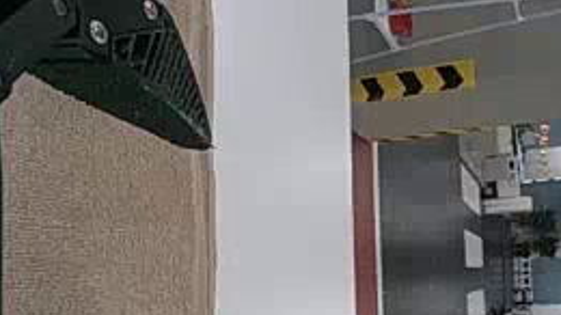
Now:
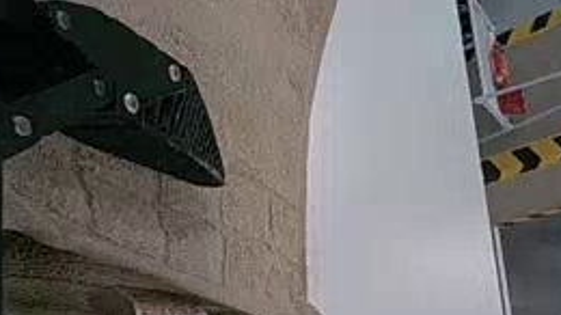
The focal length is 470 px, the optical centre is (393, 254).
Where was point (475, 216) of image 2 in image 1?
[340, 174]
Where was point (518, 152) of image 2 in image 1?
[403, 75]
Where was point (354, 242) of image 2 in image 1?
[234, 209]
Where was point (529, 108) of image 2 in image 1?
[417, 34]
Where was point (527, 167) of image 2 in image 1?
[409, 91]
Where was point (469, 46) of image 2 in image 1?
out of view
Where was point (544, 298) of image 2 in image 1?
[413, 214]
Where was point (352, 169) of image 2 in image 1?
[236, 147]
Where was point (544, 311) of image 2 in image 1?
[411, 226]
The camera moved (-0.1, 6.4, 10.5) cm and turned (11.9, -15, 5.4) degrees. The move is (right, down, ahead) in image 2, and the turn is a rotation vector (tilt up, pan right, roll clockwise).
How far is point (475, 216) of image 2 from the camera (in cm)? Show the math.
In image 1: (340, 174)
Lens distortion: small
Without the rotation = (340, 174) rotated by (-11.9, 15, -5.4) degrees = (461, 272)
Disparity in y = 272 - 216 = 56 px
Pixels from centre = 272 - 254 = 18 px
Depth = (focal length * move down - pixels from centre * move ahead) / disparity = (470 * 6.4 - 18 * 10.5) / 56 = (3008 - 189) / 56 = 2819 / 56 = 50.3 cm
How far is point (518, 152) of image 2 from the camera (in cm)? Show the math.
In image 1: (403, 75)
Lens distortion: small
Without the rotation = (403, 75) rotated by (-11.9, 15, -5.4) degrees = (513, 170)
Disparity in y = 170 - 152 = 18 px
Pixels from centre = 170 - 254 = -84 px
Depth = (focal length * move down - pixels from centre * move ahead) / disparity = (470 * 6.4 - (-84) * 10.5) / 18 = (3008 - (-882)) / 18 = 3890 / 18 = 216.1 cm
